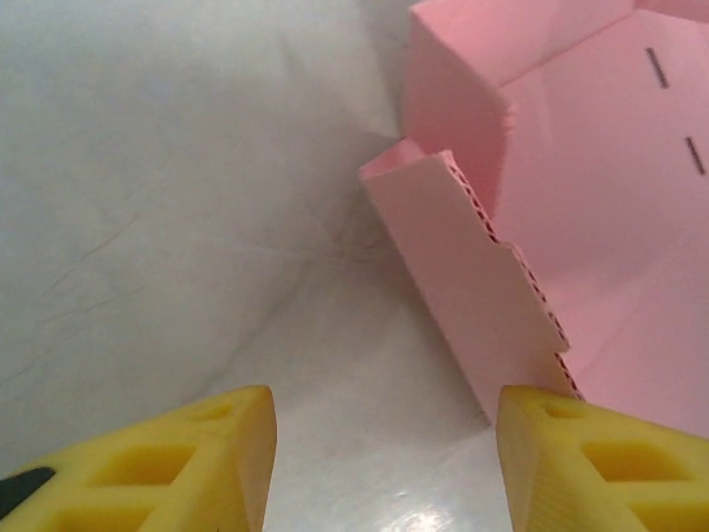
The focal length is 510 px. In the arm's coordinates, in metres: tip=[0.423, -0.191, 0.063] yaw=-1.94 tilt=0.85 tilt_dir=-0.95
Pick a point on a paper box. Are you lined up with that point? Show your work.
Paper box: pixel (601, 86)
Where the gripper would land if it went straight down: (300, 395)
Error right in the picture ≈ 0.126 m
Error up in the picture ≈ 0.112 m
Picture right, in the arm's axes = (cos(yaw), sin(yaw)) = (cos(-1.94), sin(-1.94)) = (-0.361, -0.933)
Picture up, in the arm's axes = (-sin(yaw), cos(yaw)) = (0.933, -0.361)
Move = error right × picture right + error up × picture up = 0.126 × (-0.361, -0.933) + 0.112 × (0.933, -0.361) = (0.059, -0.158) m
New position = tip + move = (0.423, -0.191) + (0.059, -0.158) = (0.482, -0.349) m
Length of the move = √(0.059² + (-0.158)²) = 0.169 m
Lined up (within 0.02 m)? 0.169 ≥ 0.02, so no
